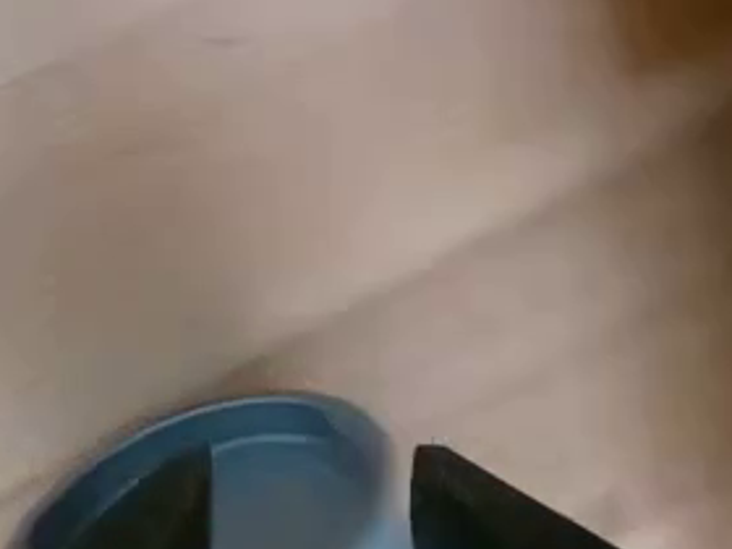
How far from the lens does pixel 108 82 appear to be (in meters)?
0.14

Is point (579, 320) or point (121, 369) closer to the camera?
point (121, 369)

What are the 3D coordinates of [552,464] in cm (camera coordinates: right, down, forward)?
(4.0, 4.1, 18.9)

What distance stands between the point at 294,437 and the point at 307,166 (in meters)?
0.05

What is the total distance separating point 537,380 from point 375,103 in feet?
0.22

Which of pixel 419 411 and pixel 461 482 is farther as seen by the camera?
pixel 419 411

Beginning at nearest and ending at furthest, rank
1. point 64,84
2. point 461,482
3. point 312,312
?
point 461,482 → point 64,84 → point 312,312

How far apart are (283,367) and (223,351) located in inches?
0.49

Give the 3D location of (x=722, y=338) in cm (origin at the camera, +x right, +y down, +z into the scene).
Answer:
(7.5, 1.4, 19.5)

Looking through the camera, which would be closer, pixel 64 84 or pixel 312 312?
pixel 64 84

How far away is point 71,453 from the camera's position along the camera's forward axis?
15.4 centimetres

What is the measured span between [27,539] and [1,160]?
74 millimetres

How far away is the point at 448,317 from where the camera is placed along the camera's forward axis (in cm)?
17.3

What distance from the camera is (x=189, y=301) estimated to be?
0.15 meters

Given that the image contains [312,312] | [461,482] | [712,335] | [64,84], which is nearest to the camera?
[461,482]

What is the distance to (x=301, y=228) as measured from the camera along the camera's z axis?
0.16 m

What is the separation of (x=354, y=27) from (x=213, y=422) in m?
0.08

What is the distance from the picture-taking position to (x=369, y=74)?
156mm

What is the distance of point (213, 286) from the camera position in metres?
0.16

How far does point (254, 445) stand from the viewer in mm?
164

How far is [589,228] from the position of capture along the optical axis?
0.18 metres

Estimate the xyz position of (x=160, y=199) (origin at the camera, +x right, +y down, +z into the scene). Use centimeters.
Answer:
(-3.7, -1.3, 14.9)
